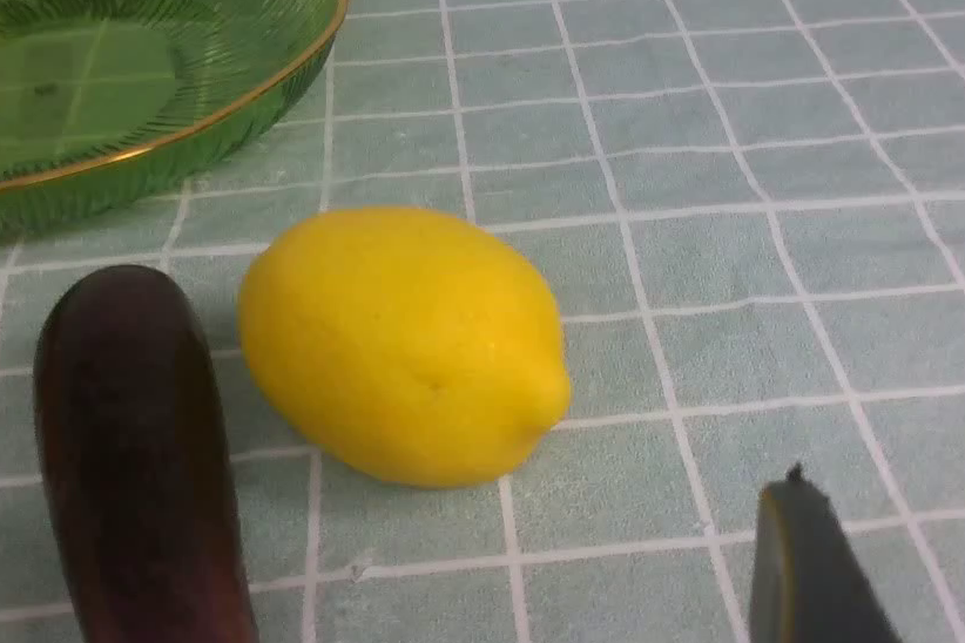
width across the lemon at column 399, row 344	8.0 cm
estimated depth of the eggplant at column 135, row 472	21.8 cm
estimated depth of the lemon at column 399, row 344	23.5 cm
